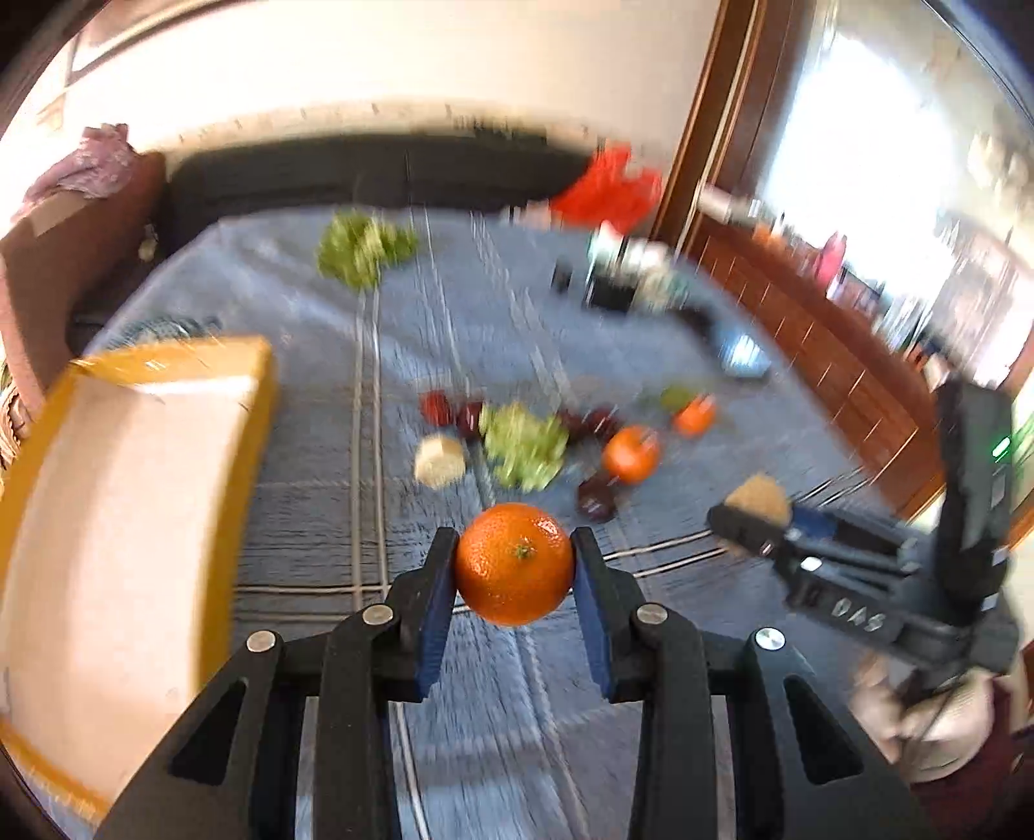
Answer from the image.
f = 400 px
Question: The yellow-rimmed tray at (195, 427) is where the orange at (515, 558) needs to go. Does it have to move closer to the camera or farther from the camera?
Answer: Farther

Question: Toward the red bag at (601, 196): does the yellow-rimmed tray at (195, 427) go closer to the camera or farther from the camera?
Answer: Farther

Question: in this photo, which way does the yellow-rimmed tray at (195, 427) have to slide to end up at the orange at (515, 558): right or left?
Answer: Right

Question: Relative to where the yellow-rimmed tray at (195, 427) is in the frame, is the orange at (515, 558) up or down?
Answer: Down

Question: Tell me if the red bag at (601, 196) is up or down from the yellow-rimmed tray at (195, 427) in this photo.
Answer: Up

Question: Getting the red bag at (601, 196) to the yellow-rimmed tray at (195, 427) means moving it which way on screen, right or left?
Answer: Left

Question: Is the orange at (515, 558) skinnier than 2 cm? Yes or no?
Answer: No

